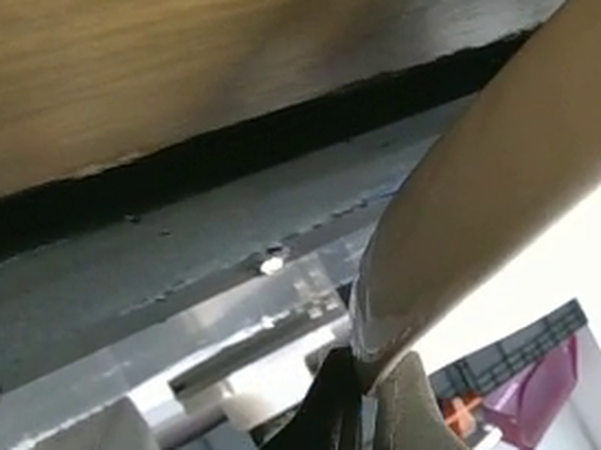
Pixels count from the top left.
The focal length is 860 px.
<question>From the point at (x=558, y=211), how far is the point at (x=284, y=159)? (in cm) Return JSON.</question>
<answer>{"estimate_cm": 6.3}</answer>
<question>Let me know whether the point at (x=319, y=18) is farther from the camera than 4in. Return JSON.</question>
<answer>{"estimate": false}</answer>
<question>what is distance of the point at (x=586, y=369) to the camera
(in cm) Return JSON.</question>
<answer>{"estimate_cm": 323.1}</answer>
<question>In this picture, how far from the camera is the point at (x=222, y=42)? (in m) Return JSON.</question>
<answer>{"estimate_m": 0.072}</answer>
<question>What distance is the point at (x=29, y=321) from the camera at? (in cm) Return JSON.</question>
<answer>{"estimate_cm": 15.7}</answer>
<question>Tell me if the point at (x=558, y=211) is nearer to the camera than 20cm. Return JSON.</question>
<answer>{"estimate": true}</answer>
